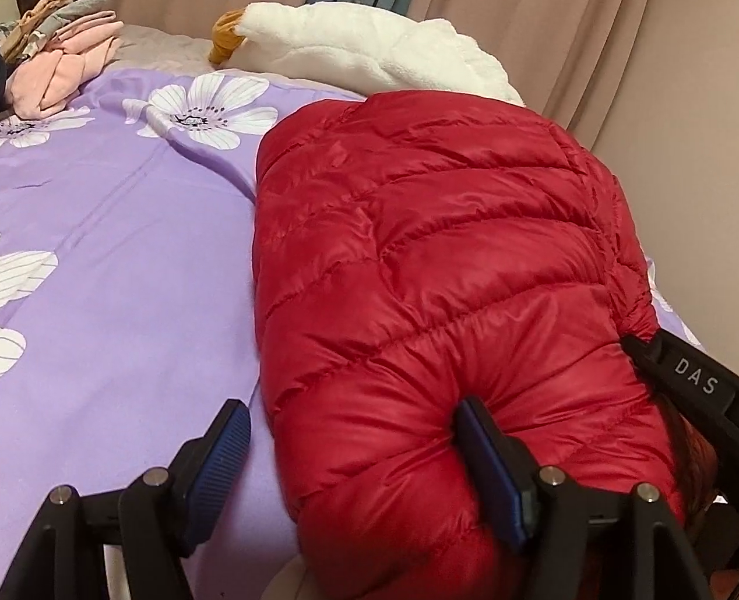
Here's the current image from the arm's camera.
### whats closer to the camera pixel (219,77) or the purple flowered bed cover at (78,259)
purple flowered bed cover at (78,259)

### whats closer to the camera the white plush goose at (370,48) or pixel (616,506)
pixel (616,506)

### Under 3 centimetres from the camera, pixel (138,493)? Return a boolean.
false

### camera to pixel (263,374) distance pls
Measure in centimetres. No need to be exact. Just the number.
14

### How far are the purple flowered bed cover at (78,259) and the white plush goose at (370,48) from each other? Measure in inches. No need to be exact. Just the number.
21

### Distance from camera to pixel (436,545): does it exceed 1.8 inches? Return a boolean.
true

